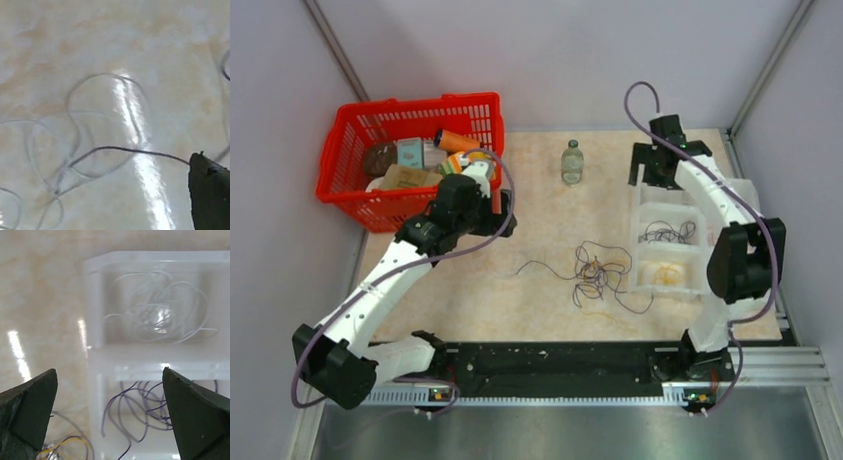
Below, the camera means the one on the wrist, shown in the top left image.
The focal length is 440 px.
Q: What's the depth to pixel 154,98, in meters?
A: 0.371 m.
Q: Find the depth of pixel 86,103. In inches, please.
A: 13.9 in.
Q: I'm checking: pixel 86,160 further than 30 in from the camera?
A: No.
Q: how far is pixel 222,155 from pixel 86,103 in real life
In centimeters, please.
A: 12.8 cm.
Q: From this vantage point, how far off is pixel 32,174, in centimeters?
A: 33.8 cm.
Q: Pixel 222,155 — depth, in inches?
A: 15.4 in.
